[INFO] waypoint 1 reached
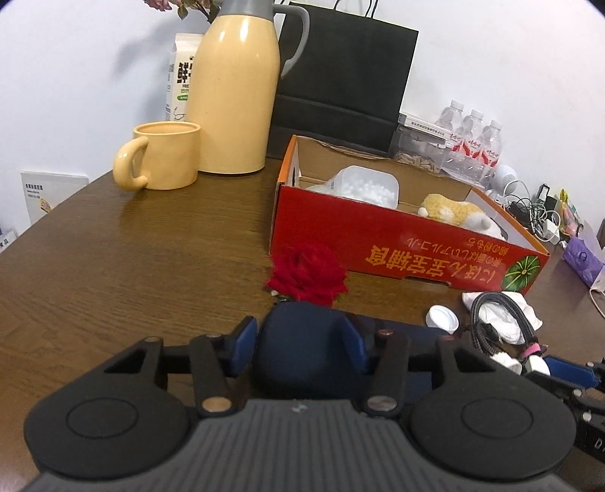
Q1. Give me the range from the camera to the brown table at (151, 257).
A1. Around 22.2 centimeters

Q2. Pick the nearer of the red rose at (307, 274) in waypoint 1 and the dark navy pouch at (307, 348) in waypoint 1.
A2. The dark navy pouch

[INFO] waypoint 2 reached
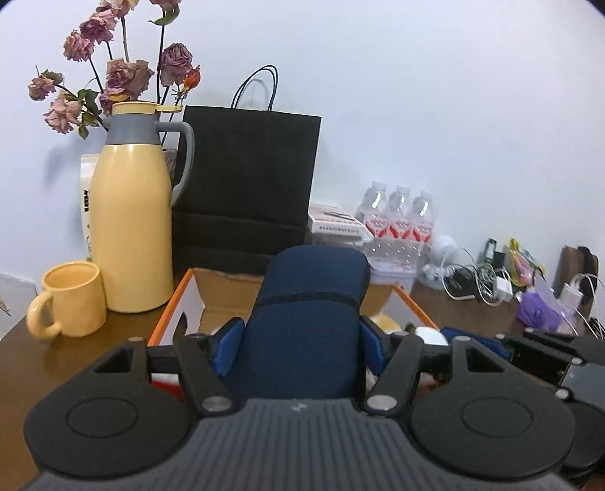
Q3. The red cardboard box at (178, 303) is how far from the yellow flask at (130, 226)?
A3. Around 13.2 centimeters

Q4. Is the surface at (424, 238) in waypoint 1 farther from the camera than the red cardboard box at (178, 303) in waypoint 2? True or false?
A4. False

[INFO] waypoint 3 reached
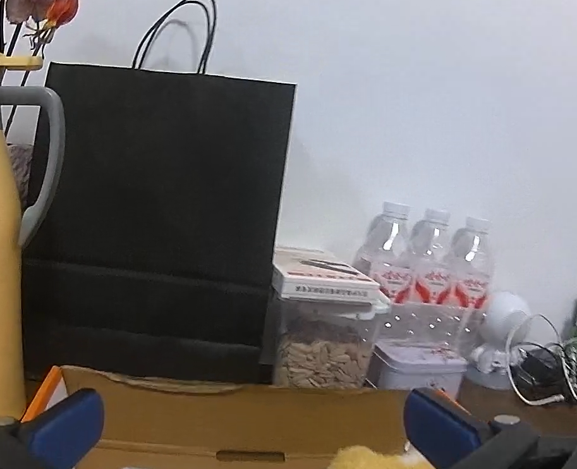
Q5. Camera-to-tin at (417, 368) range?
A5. Around 49.1 centimeters

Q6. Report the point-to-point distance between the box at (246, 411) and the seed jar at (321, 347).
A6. Around 13.4 centimeters

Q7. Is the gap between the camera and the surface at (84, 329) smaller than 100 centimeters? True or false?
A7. True

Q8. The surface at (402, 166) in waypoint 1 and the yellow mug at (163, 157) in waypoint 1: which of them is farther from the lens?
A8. The surface at (402, 166) in waypoint 1

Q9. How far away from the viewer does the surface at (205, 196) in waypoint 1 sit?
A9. Around 33.5 centimeters

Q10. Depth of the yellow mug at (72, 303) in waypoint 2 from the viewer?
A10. Around 27.2 centimeters

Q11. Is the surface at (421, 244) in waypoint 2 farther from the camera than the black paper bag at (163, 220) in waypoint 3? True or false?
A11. True

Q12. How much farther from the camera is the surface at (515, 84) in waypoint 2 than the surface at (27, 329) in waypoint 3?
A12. 12.1 centimeters

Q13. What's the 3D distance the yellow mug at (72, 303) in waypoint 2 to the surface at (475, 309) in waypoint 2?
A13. Around 75.6 centimeters

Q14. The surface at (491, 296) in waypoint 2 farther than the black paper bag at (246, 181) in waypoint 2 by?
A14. Around 13.4 centimeters

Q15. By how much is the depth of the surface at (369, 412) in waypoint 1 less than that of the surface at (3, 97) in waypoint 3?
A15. 25.0 centimeters

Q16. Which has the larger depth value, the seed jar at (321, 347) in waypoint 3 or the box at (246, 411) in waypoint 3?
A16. The seed jar

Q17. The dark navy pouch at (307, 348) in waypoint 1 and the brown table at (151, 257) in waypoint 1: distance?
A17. Around 16.3 centimeters

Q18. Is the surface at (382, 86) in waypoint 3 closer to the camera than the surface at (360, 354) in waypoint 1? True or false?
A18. False

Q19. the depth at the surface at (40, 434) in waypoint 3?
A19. Around 9.2 centimeters

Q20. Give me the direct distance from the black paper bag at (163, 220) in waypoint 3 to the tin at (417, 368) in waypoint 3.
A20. Around 31.1 centimeters

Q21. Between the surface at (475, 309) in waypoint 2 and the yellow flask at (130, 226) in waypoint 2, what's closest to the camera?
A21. The yellow flask at (130, 226) in waypoint 2

